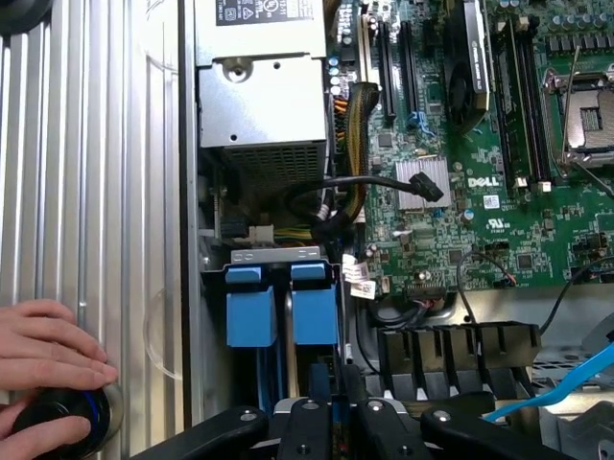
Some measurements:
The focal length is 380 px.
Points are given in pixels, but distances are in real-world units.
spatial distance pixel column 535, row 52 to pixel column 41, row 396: 516 millimeters
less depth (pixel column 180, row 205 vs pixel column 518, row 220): Pixel column 180, row 205
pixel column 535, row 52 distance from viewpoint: 345 millimeters
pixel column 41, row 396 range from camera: 293 millimeters
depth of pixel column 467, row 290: 324 millimeters
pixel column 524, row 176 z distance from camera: 311 millimeters
